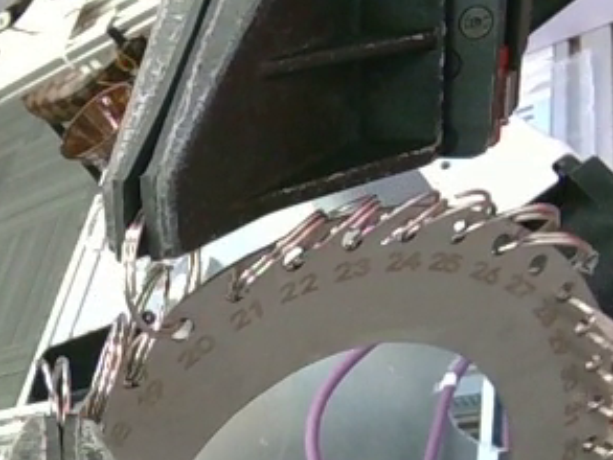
[INFO] the spot at <139, 147> depth: 14.0 cm
[INFO] distance the spot at <174, 333> to the spot at <34, 327>: 243.8 cm
[INFO] the spot at <434, 446> camera distance: 58.7 cm
[INFO] the spot at <34, 327> camera distance: 246.9 cm
[INFO] shallower of the spot at <170, 199> and the spot at <174, 333>: the spot at <170, 199>
[INFO] the spot at <9, 314> depth estimate: 259.7 cm
